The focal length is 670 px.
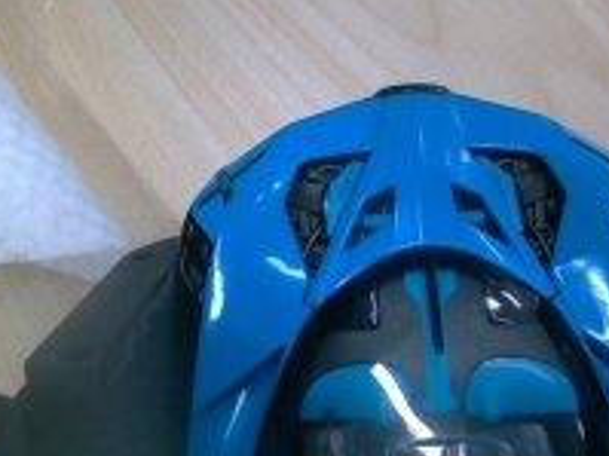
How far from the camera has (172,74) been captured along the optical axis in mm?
140

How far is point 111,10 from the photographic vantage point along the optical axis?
0.488 feet

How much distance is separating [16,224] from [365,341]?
2.38 inches

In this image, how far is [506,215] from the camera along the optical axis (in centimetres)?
7.7

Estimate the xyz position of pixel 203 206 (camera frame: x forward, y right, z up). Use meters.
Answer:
(0.083, -0.012, 0.003)

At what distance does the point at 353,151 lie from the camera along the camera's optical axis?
83 millimetres

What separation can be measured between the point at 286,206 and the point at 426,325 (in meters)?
0.022

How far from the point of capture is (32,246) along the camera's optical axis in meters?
0.103

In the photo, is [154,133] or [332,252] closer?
[332,252]

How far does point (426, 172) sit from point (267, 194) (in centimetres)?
1.9

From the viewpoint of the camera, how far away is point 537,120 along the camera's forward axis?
0.084 m

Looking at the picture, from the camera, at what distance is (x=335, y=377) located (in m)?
0.071

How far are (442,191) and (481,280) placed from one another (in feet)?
0.039

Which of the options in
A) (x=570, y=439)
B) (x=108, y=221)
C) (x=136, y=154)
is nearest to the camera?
(x=570, y=439)

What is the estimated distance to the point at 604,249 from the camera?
0.074m

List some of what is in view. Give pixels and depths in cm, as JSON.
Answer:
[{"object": "glossy blue toy car", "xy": [426, 332], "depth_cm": 7.1}]

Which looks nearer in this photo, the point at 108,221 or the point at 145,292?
the point at 145,292

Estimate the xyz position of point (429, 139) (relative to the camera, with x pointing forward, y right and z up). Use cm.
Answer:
(8.3, 1.6, 1.1)
